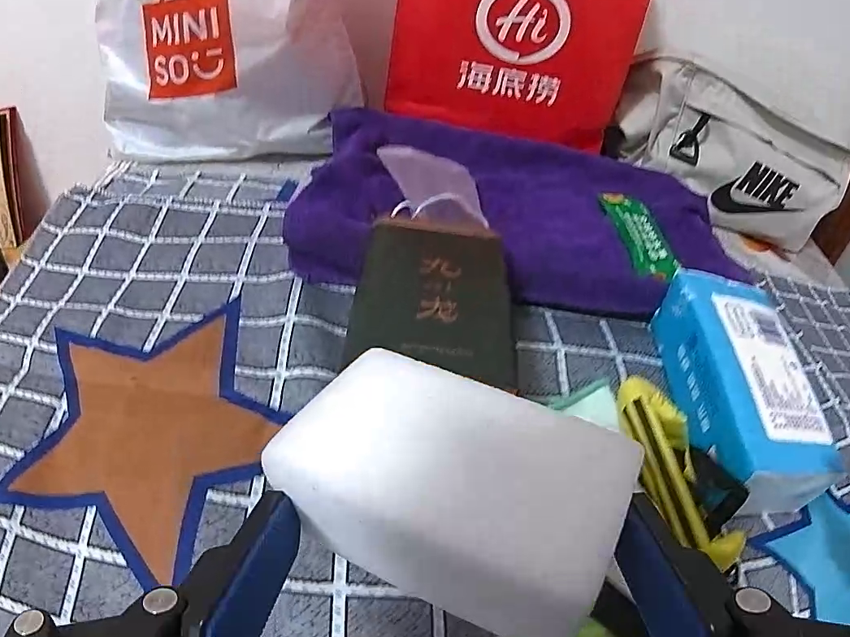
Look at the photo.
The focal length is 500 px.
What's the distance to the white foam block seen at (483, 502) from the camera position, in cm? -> ~10.3 cm
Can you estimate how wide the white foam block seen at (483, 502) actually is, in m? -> ~0.053 m
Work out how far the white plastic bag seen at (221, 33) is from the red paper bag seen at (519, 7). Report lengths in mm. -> ~255 mm
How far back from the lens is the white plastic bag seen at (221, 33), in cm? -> ~28.5 cm
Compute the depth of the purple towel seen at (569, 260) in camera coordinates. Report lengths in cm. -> ~32.8 cm
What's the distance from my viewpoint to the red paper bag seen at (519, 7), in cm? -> ~35.8 cm
